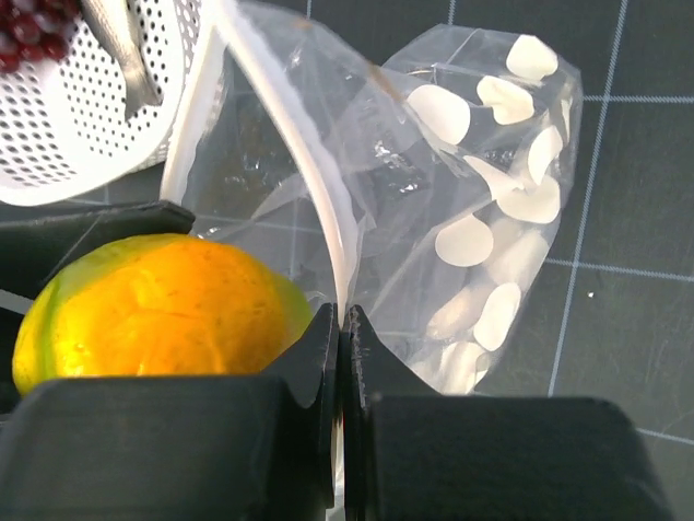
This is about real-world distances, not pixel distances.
The distance of point (496,111) from point (154,251) is about 9.7 inches.
The z-distance from the camera to point (496,111) is 11.2 inches.
Relative to the camera, point (470,53) sits at a depth of 11.4 inches.
The real-world distance between point (456,397) and point (470,53) is approximately 12.0 inches.
Between point (8,264) and point (500,174), the distance is 10.7 inches.
Measured from the camera, point (500,174) is 11.4 inches away.
